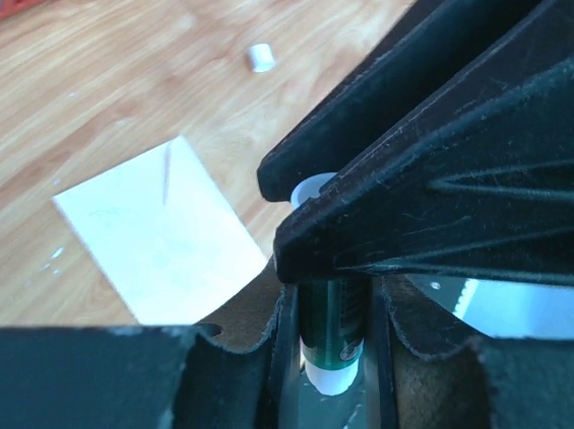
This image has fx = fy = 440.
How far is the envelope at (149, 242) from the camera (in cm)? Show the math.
True size ≈ 11.2 cm
Edge pixels: (104, 273), (221, 195)
Size in pixels = √((221 − 104)² + (273 − 195)²) = 141 px
Depth = focal length × true size ÷ size in pixels = 440 × 11.2 ÷ 141 = 35.0 cm
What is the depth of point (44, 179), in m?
0.327
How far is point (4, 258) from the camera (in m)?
0.302
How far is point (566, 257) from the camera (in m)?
0.098
